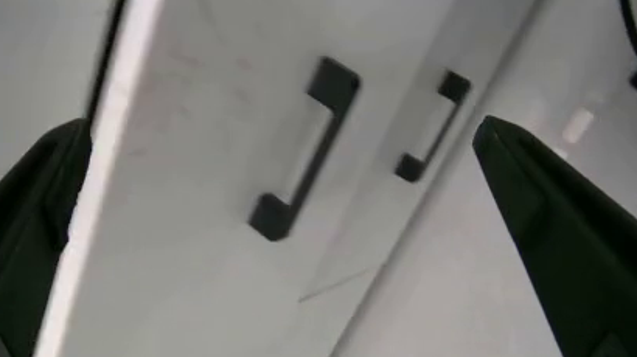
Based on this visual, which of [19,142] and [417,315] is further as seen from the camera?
[417,315]

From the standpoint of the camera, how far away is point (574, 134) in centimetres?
57.1

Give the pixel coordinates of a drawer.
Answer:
(219, 53)

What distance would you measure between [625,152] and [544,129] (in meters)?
0.079

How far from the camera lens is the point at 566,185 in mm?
106

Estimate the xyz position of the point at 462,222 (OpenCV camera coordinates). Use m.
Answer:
(0.167, 0.052, 0.627)

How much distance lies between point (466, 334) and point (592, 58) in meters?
0.339

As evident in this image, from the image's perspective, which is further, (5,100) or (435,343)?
(435,343)

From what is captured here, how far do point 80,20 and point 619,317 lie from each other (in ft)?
0.557

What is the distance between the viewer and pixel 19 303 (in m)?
0.081

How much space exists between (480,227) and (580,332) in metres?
0.541

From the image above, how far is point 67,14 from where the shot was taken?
16.2 cm

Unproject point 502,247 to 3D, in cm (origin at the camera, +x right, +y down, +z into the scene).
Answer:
(20.5, 7.8, 60.4)

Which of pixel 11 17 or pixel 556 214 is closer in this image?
pixel 556 214

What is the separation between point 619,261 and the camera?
0.293ft

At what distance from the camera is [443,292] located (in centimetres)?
64.1

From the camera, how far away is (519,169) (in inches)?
4.43

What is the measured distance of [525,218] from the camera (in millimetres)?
111
